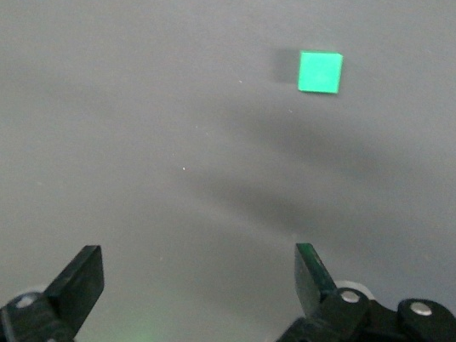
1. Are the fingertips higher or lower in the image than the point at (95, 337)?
In the image, the fingertips appear higher than the point at (95, 337).
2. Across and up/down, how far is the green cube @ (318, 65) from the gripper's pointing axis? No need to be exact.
Shift 10 cm right and 12 cm up.
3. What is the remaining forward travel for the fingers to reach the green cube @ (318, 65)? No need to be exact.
Around 15 cm to go.
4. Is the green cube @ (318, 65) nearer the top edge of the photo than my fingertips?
Yes.
